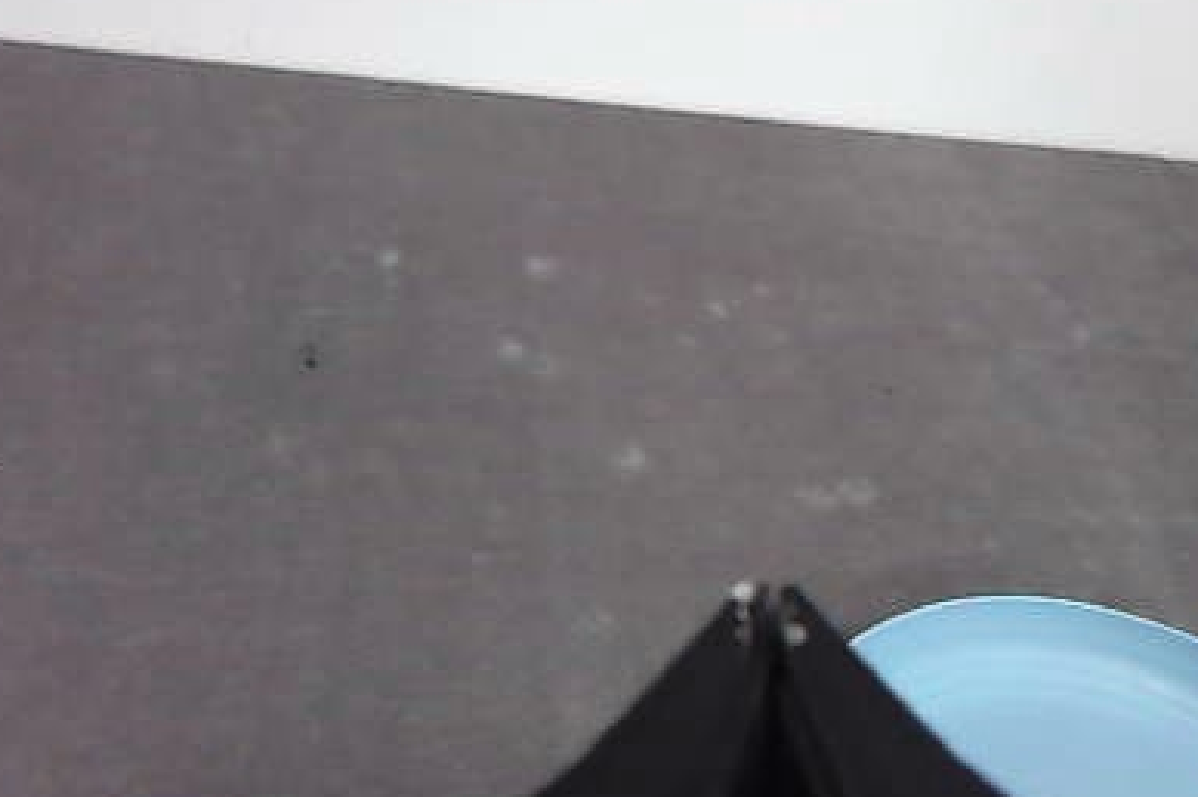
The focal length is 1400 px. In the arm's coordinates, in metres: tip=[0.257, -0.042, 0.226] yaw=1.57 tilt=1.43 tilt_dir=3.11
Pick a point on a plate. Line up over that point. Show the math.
Plate: pixel (1147, 761)
Going straight down, the gripper lands: below the picture
Error right in the picture ≈ 0.159 m
Error up in the picture ≈ 0.213 m
Picture right, in the arm's axes = (cos(yaw), sin(yaw)) = (cos(1.57), sin(1.57)) = (0.001, 1.000)
Picture up, in the arm's axes = (-sin(yaw), cos(yaw)) = (-1.000, 0.001)
Move = error right × picture right + error up × picture up = 0.159 × (0.001, 1.000) + 0.213 × (-1.000, 0.001) = (-0.213, 0.159) m
New position = tip + move = (0.257, -0.042) + (-0.213, 0.159) = (0.044, 0.117) m
Distance to move = √((-0.213)² + 0.159²) = 0.266 m
Already lined up (within 0.02 m)? 0.266 ≥ 0.02, so no
